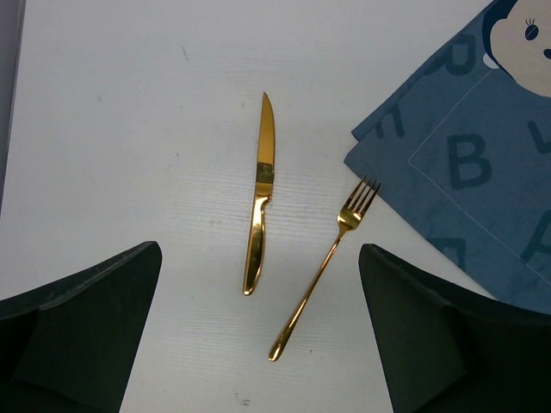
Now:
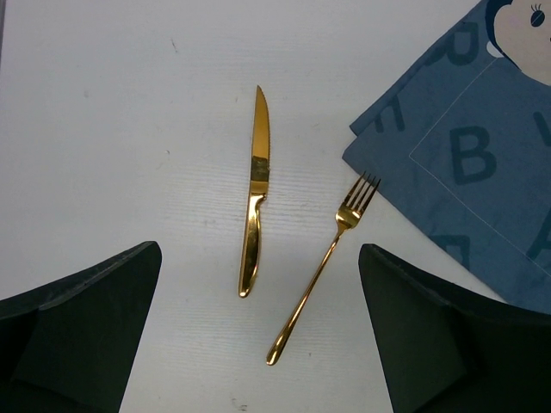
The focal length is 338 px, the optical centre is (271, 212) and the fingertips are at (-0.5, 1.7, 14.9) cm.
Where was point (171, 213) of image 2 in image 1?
[179, 213]
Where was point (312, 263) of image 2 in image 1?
[314, 263]
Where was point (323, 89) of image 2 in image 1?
[327, 97]
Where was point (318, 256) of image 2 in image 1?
[319, 256]
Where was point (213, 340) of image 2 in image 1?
[217, 336]
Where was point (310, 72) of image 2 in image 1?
[314, 80]
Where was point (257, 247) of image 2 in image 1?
[262, 247]
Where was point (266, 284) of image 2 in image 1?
[269, 283]
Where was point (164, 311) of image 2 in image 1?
[170, 308]
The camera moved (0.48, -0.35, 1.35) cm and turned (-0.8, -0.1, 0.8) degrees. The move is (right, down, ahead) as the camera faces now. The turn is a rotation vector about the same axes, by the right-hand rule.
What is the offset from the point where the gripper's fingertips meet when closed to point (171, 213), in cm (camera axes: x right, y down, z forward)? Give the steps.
Match in image 1: (179, 213)
Lens distortion: small
Corrected for the turn = (179, 213) rotated by (0.8, 0.1, -0.8) degrees = (180, 210)
Parallax in x = 180 - 171 = 9 px, too small to triangulate
Depth by eye ≈ 34.8 cm
Right of the camera = (x - centre x) * depth / focal length = (171 - 271) * 34.8 / 338 = -10.3 cm
Down from the camera = (y - centre y) * depth / focal length = (213 - 212) * 34.8 / 338 = 0.1 cm
Offset = (right, down, depth) - fingertips = (-10.3, 0.1, 34.8) - (-0.5, 1.7, 14.9) = (-9.8, -1.6, 19.9) cm
Between the fingers? no
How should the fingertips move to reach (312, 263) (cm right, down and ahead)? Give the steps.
Match in image 1: (314, 263)
Lens distortion: small
Corrected for the turn = (314, 263) rotated by (0.8, 0.1, -0.8) degrees = (315, 258)
Parallax in y = 258 - 263 = -5 px, too small to triangulate
Depth by eye ≈ 33.8 cm
Right of the camera = (x - centre x) * depth / focal length = (312 - 271) * 33.8 / 338 = 4.1 cm
Down from the camera = (y - centre y) * depth / focal length = (263 - 212) * 33.8 / 338 = 5.1 cm
Offset = (right, down, depth) - fingertips = (4.1, 5.1, 33.8) - (-0.5, 1.7, 14.9) = (4.6, 3.4, 18.9) cm
Between the fingers? no
